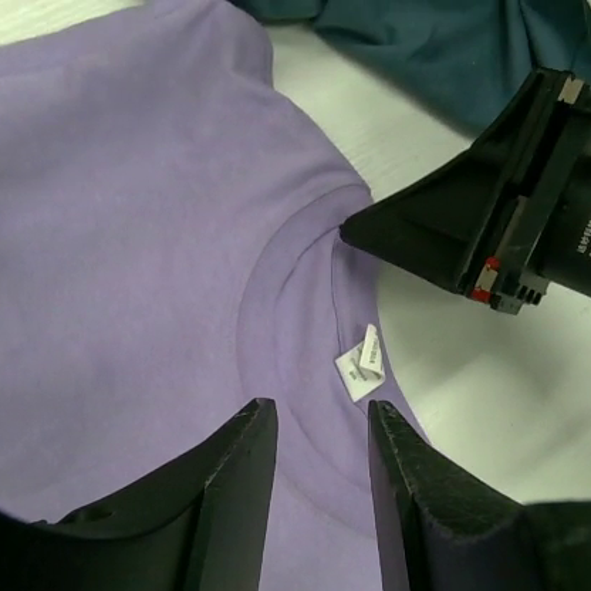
The arm's lateral step to align the jaws with the label seen at (360,368) is 1.7 cm right.
For the fingertips to be even with the label seen at (360,368), the arm must advance 10.0 cm.
From the hand's current position, the t-shirt seen at (117,263) is to the left.
To be level with the t-shirt seen at (117,263), the gripper must still advance 12.8 cm.
